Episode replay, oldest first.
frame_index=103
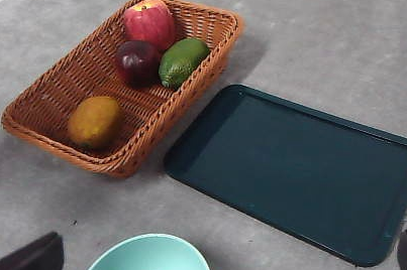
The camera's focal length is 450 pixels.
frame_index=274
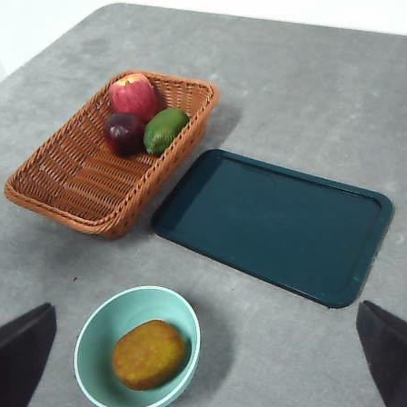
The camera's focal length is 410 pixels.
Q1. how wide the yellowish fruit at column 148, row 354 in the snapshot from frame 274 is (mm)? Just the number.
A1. 70

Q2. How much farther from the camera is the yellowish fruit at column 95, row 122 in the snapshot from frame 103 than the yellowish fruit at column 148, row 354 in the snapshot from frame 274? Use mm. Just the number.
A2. 140

